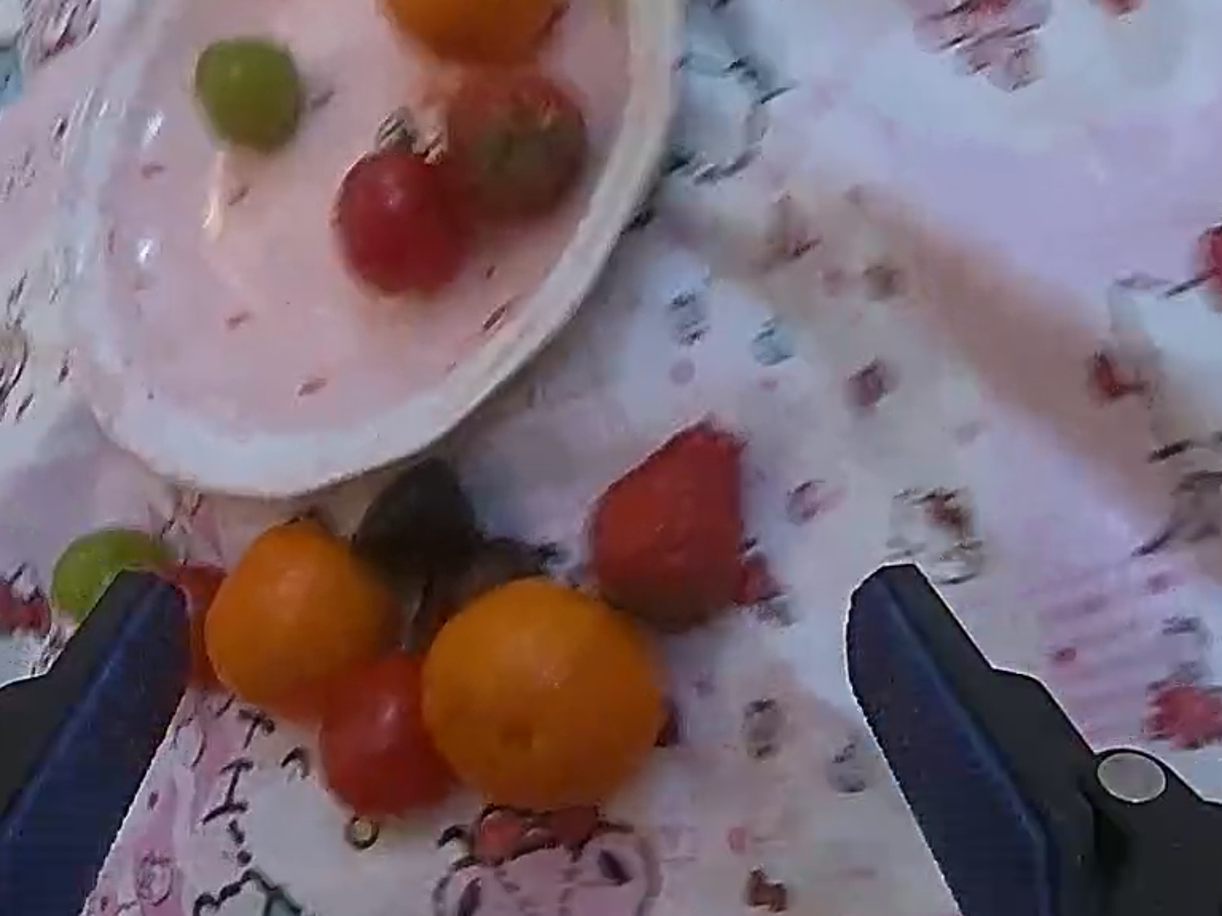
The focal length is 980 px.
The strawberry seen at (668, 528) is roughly 2.8 centimeters across.
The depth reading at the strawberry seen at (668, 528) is 16.6 centimeters.
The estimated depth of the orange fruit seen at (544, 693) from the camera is 15.4 centimeters.
